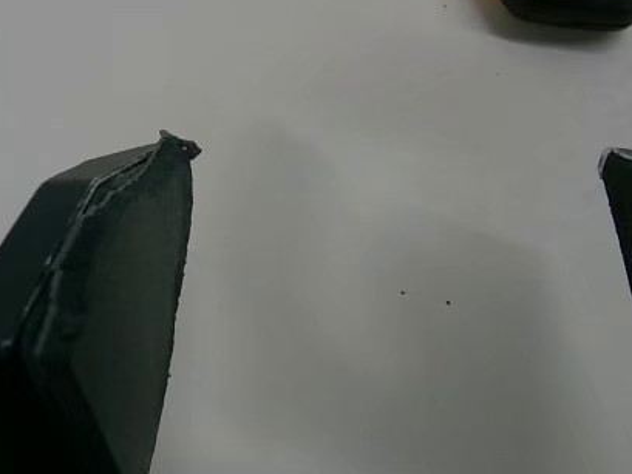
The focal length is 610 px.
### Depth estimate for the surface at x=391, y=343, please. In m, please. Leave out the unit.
0.110

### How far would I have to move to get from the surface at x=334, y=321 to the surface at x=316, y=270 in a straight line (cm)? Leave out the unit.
1.0

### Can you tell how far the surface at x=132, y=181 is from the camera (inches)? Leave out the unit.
2.9

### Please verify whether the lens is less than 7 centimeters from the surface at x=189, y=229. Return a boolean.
false

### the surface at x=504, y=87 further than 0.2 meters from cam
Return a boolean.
false

